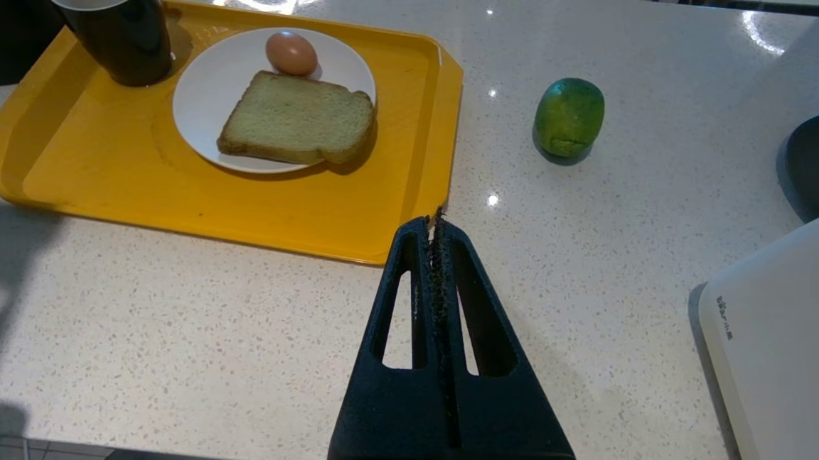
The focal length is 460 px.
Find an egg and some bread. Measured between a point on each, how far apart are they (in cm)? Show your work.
Egg: at (289, 50), depth ≈ 46.2 cm
Bread: at (299, 121), depth ≈ 43.0 cm
Difference in the image plane ≈ 8.4 cm
Depth difference = 46.2 - 43.0 = 3.2 cm
Straight-line distance = √(difference in the image plane² + depth difference²) = √(8.4² + 3.2²) = 9.0 cm
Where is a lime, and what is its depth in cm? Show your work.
Position in the image: (571, 107)
Opposite edges: (559, 155), (579, 79)
Apparent span = √((579 - 559)² + (155 - 79)²) = 79 px
Physical span ≈ 7.2 cm
Distance from the camera = focal length · physical span / apparent span = 460 · 7.2 / 79 = 41.9 cm
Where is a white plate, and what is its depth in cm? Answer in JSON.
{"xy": [214, 82], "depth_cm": 47.4}
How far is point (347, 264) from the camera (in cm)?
39.7
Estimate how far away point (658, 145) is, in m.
0.48
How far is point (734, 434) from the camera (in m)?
0.33
